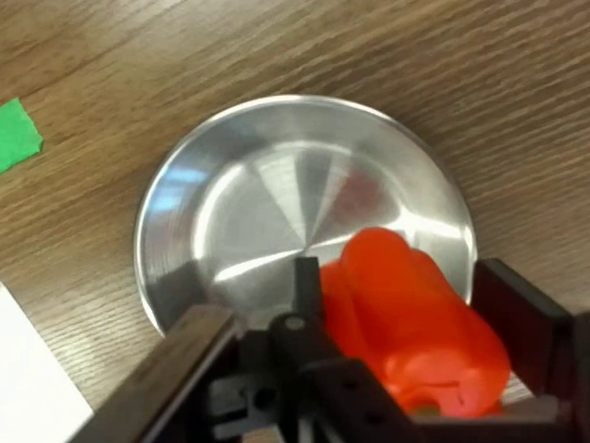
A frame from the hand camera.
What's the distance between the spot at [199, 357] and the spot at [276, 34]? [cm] I'd say 15.5 centimetres.
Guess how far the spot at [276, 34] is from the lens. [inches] Around 8.9 inches.
